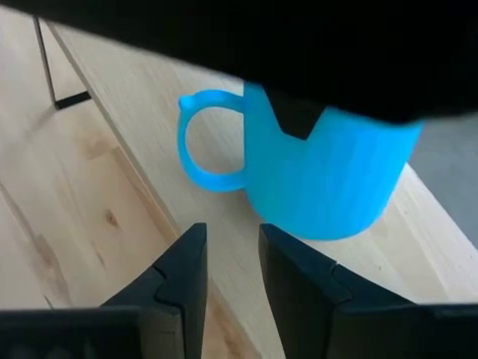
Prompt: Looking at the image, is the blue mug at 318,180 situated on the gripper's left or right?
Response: right

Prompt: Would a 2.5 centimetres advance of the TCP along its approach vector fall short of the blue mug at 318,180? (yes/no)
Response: Yes

